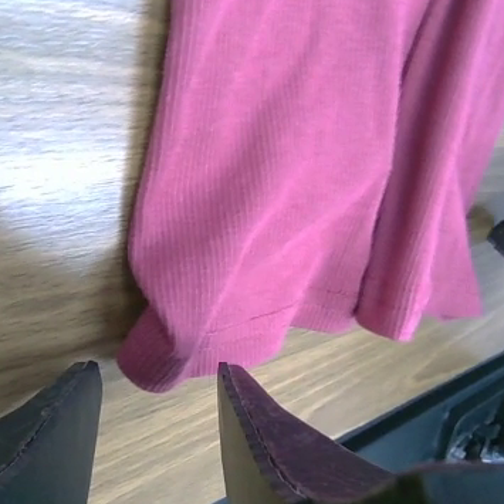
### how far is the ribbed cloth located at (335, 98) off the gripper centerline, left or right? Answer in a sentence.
I'd say 2.0 in to the right.

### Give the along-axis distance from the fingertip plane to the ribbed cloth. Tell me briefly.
Approx. 2.7 in.

